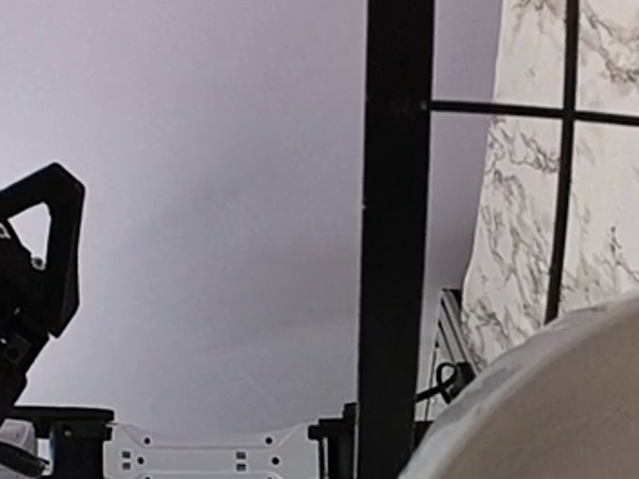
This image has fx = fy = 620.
Checking: how far is the spot at pixel (560,103) from the spot at pixel (603,8)?
A. 0.046 meters
B. 0.026 meters
C. 0.081 meters
D. 0.143 meters
Answer: C.
Checking: how far is the spot at pixel (572,199) from the spot at pixel (638,29)?
A. 0.121 meters
B. 0.172 meters
C. 0.243 meters
Answer: A.
Checking: how far is the spot at pixel (457,51) from the spot at pixel (263,94)?
A. 0.192 meters
B. 0.114 meters
C. 0.544 meters
D. 0.323 meters
Answer: A.
